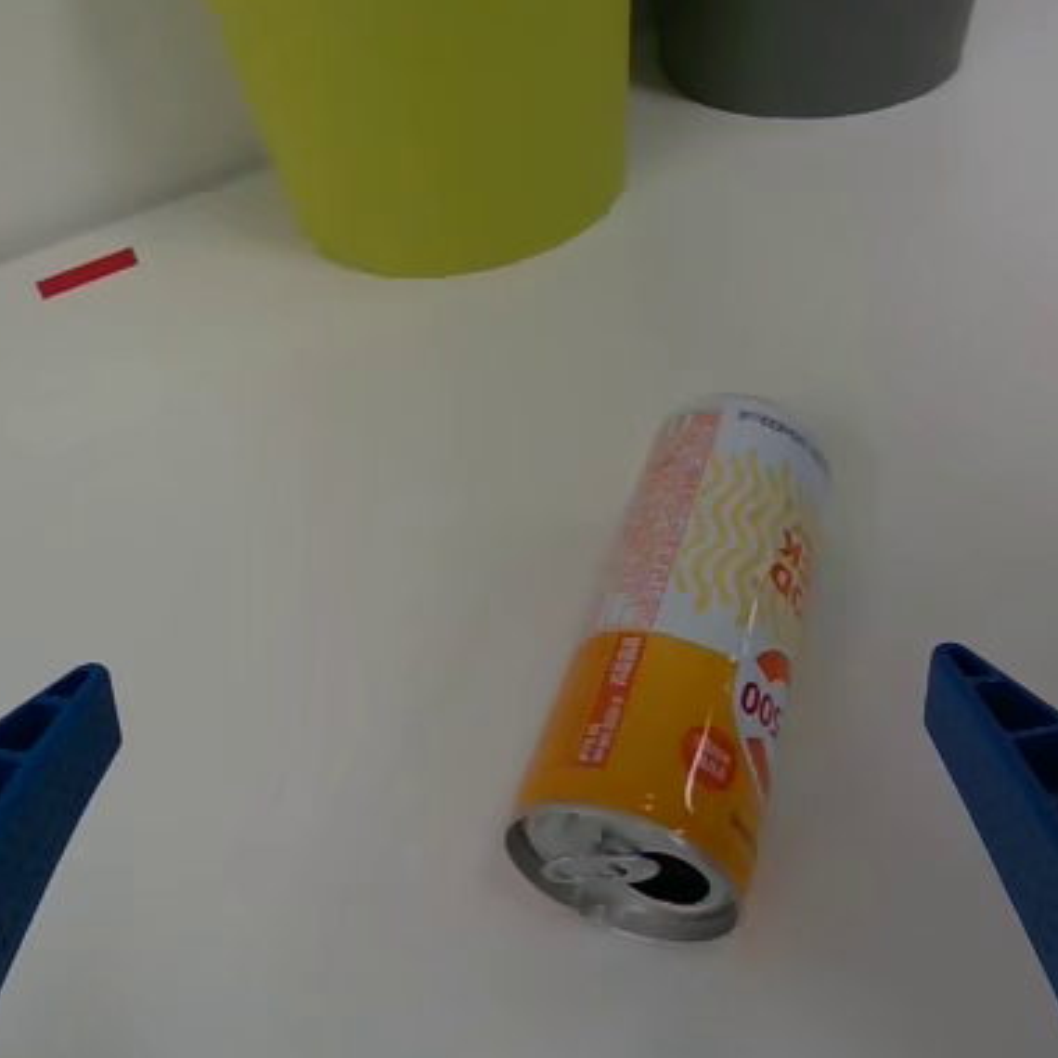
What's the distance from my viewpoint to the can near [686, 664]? 24.2 cm
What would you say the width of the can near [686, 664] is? 4.6 cm
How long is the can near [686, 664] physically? 13.5 cm
